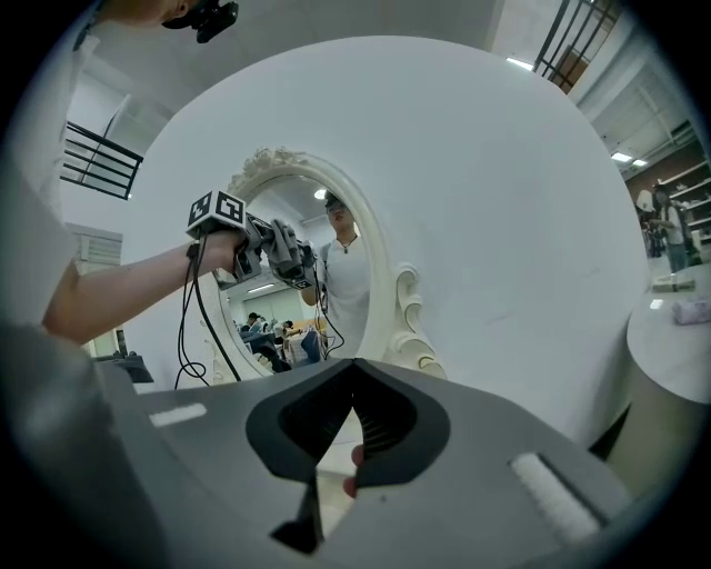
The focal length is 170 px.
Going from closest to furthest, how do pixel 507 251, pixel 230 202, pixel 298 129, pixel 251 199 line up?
pixel 230 202 < pixel 507 251 < pixel 298 129 < pixel 251 199

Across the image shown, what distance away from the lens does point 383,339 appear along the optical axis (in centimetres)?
30.3

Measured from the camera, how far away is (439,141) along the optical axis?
0.32 m

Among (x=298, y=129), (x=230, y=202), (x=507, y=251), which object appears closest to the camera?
(x=230, y=202)

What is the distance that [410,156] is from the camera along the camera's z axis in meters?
0.32

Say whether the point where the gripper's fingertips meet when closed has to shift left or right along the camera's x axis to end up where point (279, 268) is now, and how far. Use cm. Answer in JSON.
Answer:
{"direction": "left", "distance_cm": 18.4}

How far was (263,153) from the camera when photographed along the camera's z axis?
0.35 metres

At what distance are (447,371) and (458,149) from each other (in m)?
0.50

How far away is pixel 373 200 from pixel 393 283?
174mm

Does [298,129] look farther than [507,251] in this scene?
Yes

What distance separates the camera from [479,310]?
0.947ft

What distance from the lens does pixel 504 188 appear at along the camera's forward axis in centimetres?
29.1

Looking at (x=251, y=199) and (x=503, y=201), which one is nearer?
(x=503, y=201)

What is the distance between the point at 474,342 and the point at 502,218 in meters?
0.27

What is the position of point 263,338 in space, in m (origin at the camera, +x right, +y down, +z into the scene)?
(-0.693, 0.429, 1.105)

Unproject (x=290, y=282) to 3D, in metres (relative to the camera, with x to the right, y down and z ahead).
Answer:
(-0.185, 0.008, 0.439)

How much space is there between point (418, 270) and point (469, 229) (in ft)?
0.46

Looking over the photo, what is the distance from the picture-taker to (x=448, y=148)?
0.31 meters

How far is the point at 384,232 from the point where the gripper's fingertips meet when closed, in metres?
0.26

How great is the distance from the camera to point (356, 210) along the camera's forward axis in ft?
1.06

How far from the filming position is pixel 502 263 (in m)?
0.29

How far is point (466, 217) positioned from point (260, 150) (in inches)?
21.51

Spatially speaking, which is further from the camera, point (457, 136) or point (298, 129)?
point (298, 129)

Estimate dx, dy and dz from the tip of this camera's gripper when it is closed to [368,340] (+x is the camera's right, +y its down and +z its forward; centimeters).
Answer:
(2.6, 6.6, 21.1)

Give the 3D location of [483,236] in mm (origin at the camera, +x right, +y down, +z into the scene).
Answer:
(258, -90, 294)

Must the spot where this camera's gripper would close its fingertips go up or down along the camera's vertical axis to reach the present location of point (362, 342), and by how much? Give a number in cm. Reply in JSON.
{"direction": "down", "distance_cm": 7.5}

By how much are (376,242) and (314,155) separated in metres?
0.28
